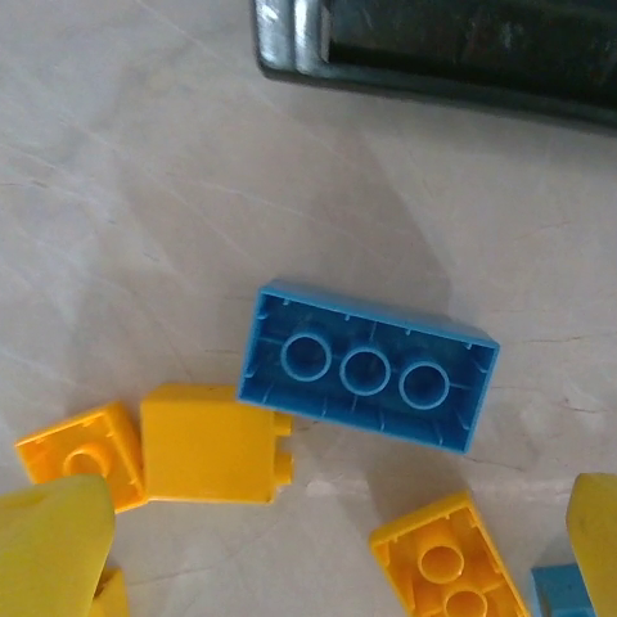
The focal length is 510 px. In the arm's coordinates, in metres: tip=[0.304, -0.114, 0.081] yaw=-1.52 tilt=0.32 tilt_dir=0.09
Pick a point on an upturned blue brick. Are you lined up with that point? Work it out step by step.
Upturned blue brick: pixel (369, 383)
Where the gripper would land: (341, 421)
Error right in the picture ≈ 0.007 m
Error up in the picture ≈ 0.010 m
Picture right, in the arm's axes = (cos(yaw), sin(yaw)) = (cos(-1.52), sin(-1.52)) = (0.051, -0.999)
Picture up, in the arm's axes = (-sin(yaw), cos(yaw)) = (0.999, 0.051)
Move = error right × picture right + error up × picture up = 0.007 × (0.051, -0.999) + 0.010 × (0.999, 0.051) = (0.010, -0.006) m
Target = tip + move = (0.304, -0.114) + (0.010, -0.006) = (0.314, -0.120) m
Length of the move = √(0.010² + (-0.006)²) = 0.012 m
Lined up (within 0.02 m)? 0.012 < 0.02, so yes
